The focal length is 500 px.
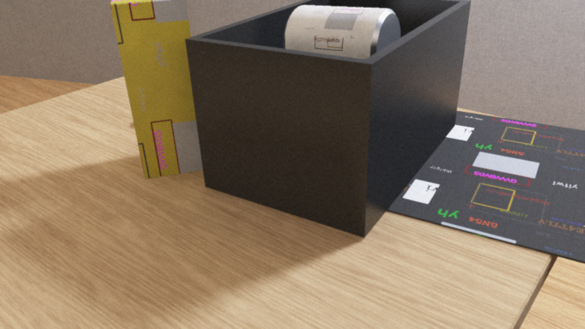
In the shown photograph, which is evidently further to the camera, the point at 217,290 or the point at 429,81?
the point at 429,81

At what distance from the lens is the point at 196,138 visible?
590 mm

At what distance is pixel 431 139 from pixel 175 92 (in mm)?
310

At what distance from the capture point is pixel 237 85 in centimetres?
48.0

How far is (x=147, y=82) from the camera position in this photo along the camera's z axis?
1.789 ft

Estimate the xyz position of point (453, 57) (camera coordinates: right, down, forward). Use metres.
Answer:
(0.197, -0.130, 0.606)

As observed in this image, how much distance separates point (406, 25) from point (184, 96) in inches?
12.28

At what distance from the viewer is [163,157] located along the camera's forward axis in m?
0.590

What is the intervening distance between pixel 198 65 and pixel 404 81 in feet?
0.668

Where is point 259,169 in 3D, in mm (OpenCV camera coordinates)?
(-34, 5, 511)

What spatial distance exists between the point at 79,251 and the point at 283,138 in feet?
0.732

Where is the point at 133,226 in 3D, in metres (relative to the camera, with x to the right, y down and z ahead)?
(-0.163, 0.064, 0.508)

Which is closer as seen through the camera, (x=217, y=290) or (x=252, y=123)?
(x=217, y=290)

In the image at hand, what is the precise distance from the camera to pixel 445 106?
626mm

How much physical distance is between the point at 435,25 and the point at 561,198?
225mm

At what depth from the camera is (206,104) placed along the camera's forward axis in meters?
0.513

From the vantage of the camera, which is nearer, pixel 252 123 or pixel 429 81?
pixel 252 123

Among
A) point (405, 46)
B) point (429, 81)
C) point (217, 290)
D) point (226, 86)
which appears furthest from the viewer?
point (429, 81)

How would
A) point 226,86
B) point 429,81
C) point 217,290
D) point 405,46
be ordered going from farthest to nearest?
point 429,81 → point 226,86 → point 405,46 → point 217,290

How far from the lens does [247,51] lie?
1.495 feet

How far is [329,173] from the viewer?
46.4 centimetres

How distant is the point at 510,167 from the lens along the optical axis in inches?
23.06

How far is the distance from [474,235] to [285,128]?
0.208 m
